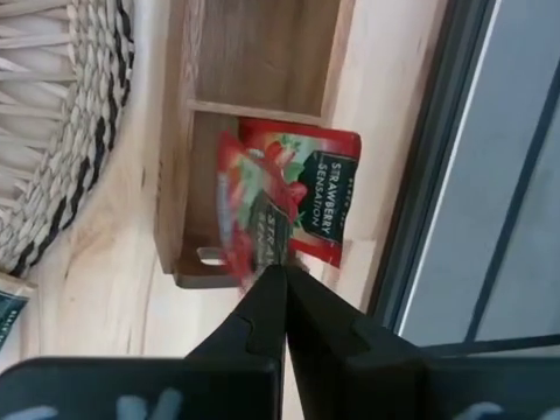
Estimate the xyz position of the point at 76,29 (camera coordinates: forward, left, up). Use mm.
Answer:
(171, 96, 85)

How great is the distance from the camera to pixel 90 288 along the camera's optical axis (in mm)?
209

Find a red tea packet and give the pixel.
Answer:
[249,222]

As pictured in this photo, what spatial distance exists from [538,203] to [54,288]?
1.964m

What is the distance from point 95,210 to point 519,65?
167.2 centimetres

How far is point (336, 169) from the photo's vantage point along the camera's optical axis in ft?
0.557

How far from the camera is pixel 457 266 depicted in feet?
5.381

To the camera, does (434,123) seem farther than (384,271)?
No

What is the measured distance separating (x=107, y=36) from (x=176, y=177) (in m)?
0.081

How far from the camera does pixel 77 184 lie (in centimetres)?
18.9

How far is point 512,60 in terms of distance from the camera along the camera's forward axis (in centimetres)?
143.5

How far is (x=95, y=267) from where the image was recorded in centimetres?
20.7

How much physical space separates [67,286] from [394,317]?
22.7cm

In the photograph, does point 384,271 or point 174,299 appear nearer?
point 174,299

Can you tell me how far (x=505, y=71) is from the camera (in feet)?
4.718

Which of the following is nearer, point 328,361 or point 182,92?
point 328,361

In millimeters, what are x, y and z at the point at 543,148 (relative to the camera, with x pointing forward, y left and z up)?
(1635, -1066, 250)

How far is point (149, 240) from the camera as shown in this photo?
21.6 cm
